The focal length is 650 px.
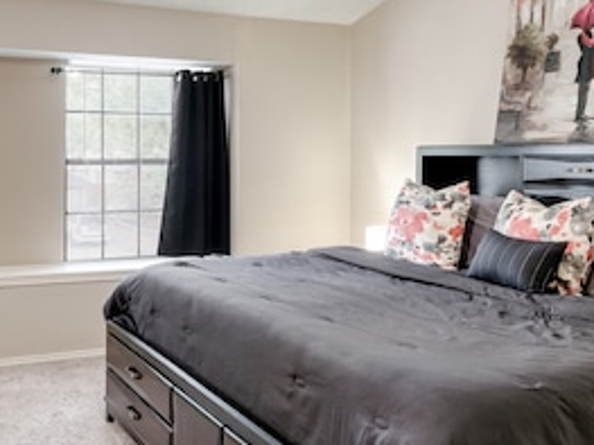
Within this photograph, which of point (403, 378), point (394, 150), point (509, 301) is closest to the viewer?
point (403, 378)

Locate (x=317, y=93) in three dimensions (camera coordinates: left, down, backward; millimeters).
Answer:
(-124, -1013, -5189)

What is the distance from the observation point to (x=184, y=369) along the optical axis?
8.47 feet

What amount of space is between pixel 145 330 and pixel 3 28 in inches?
89.0

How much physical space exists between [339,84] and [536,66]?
1659 mm

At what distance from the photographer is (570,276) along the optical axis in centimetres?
311

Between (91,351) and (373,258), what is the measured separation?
6.58 ft

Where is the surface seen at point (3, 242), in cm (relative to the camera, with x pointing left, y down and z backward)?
(202, 16, -417)

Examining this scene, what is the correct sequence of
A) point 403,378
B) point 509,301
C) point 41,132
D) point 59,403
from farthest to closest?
point 41,132, point 59,403, point 509,301, point 403,378

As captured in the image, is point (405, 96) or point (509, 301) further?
point (405, 96)

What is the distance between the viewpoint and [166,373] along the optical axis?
2.63m

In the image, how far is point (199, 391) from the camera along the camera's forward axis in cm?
241

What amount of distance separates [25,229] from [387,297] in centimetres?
267

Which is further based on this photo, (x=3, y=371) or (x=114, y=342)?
(x=3, y=371)

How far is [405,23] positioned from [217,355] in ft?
10.7

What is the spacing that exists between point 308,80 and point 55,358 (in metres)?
2.81

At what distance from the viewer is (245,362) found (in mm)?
2222

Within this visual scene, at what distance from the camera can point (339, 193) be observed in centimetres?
538

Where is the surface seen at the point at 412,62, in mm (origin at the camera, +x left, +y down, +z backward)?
(-752, -1131, -4782)

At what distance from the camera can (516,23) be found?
4.04 metres

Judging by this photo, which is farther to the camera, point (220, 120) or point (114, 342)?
point (220, 120)

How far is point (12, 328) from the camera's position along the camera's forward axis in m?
3.95

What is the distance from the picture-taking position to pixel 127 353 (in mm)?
2988
